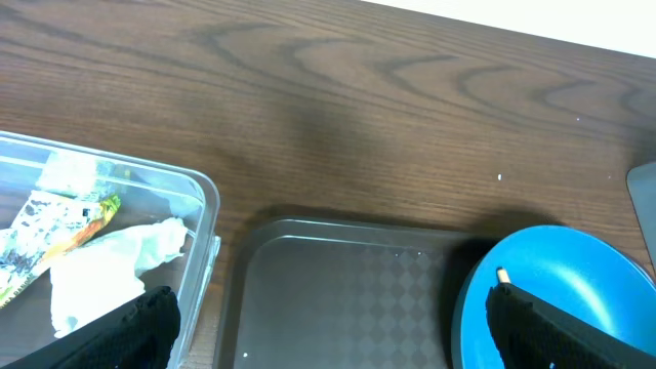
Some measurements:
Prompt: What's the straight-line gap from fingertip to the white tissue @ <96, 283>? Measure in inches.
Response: About 8.3 inches.

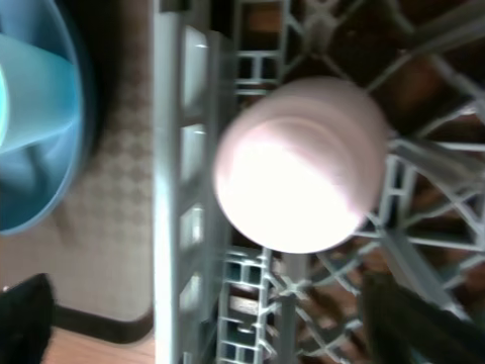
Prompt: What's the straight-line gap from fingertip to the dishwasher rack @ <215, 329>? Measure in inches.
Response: About 6.3 inches.

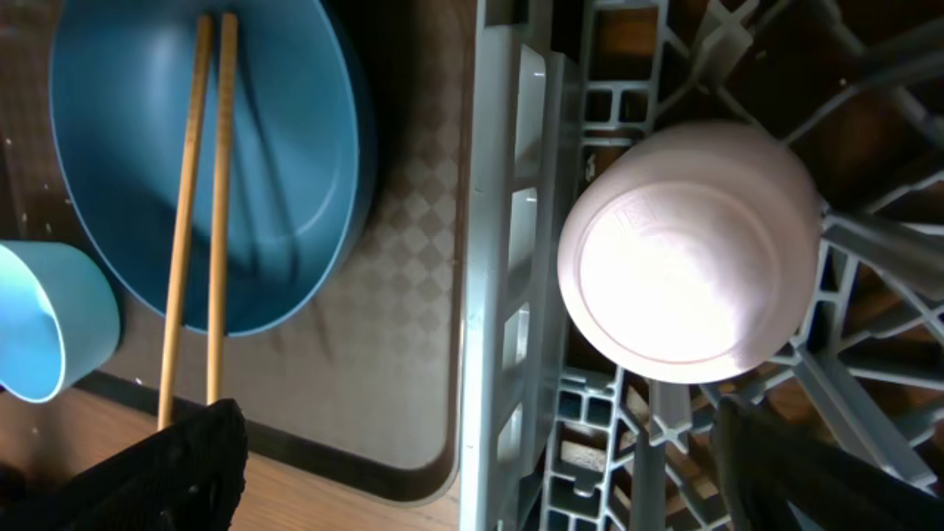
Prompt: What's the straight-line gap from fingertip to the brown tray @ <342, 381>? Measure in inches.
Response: About 8.3 inches.

